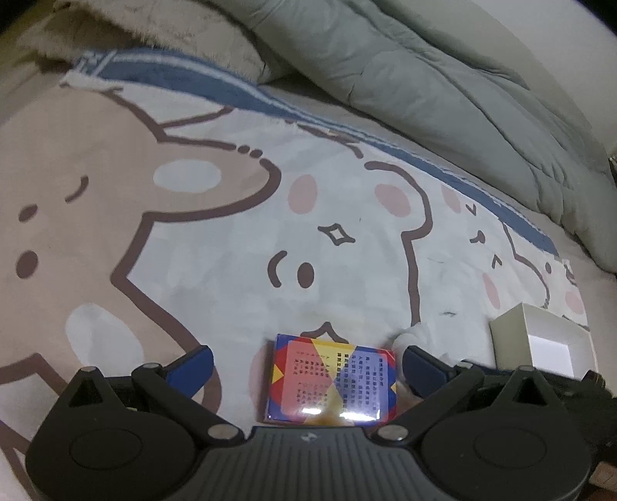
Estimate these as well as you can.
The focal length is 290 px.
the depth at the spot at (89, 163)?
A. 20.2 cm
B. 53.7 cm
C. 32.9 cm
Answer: A
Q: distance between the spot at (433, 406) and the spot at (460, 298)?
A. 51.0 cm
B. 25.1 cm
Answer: B
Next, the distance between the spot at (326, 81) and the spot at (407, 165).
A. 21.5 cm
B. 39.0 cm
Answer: A
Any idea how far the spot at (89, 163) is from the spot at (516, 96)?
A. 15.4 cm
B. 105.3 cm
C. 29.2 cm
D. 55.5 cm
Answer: B
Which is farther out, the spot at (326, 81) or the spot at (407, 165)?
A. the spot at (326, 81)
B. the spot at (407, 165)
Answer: A
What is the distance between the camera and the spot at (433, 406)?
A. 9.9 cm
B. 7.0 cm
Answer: B
